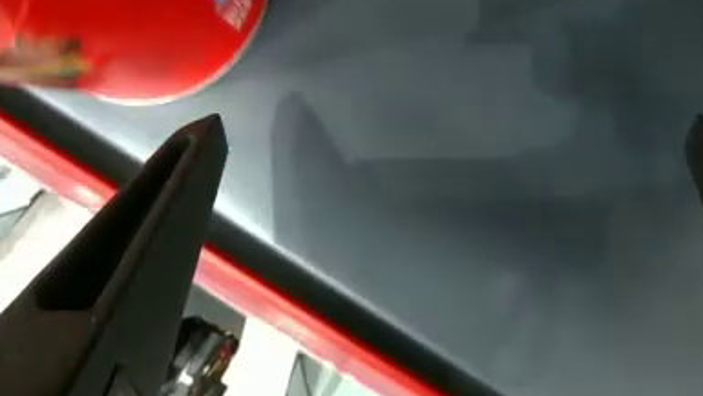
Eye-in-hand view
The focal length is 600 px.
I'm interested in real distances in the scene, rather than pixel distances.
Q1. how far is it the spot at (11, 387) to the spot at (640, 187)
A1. That's roughly 14.2 centimeters.

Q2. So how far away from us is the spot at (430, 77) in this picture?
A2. Roughly 15.1 centimeters from the viewpoint.

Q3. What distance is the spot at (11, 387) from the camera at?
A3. 7.2 centimeters from the camera.

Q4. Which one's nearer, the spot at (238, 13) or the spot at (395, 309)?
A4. It looks like the spot at (238, 13) is nearer.

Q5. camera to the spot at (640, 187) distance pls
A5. Somewhere near 15.2 centimeters.

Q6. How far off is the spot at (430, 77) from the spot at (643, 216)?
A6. I'd say 6.8 centimeters.

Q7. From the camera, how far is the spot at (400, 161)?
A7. Depth: 15.3 centimeters.

